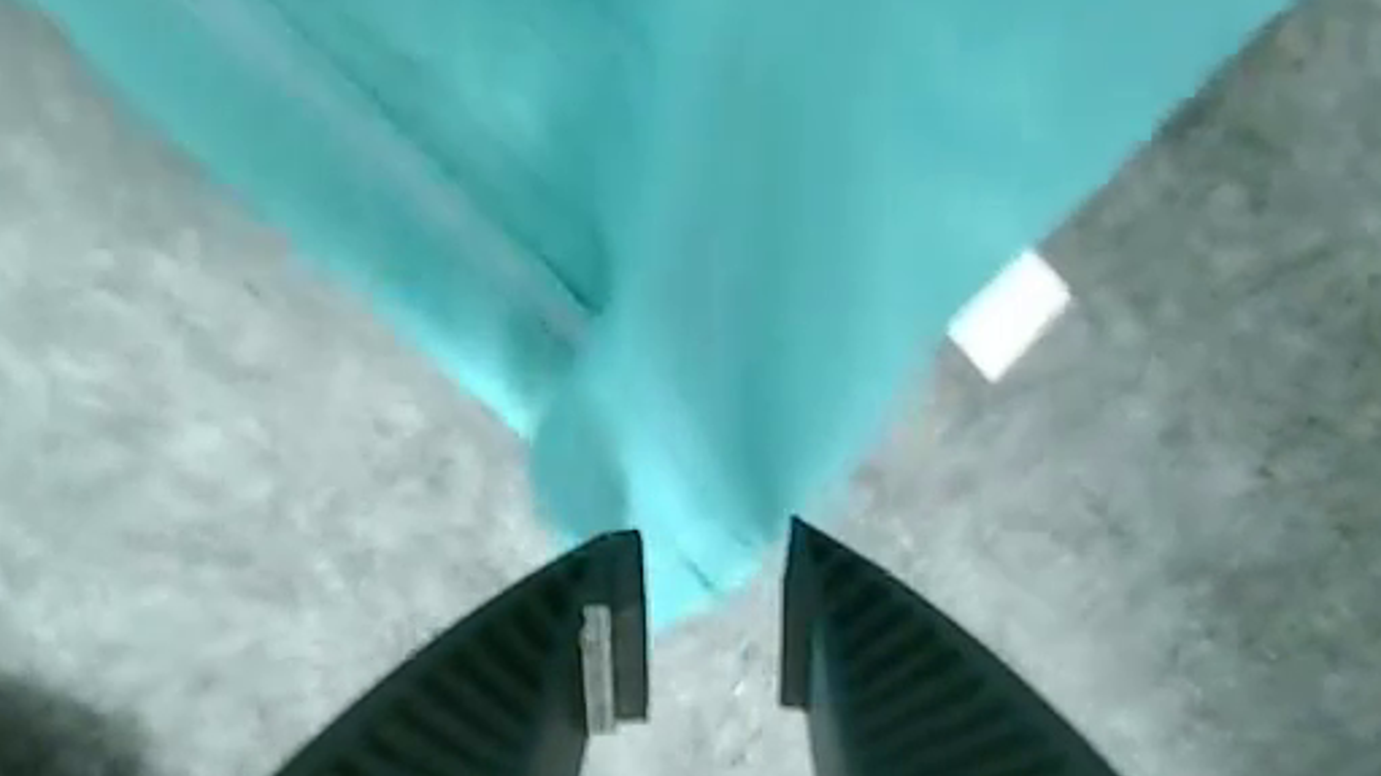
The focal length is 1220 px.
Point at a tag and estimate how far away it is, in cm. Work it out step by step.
Position in the image: (1014, 312)
Edges: (968, 357), (1054, 270)
Apparent span = sqrt((1054 - 968)^2 + (357 - 270)^2) = 122 px
Actual span ≈ 1.6 cm
Depth = focal length * actual span / apparent span = 1220 * 1.6 / 122 = 16.0 cm
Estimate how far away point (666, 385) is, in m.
0.148
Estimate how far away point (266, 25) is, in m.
0.129
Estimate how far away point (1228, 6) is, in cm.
14.1
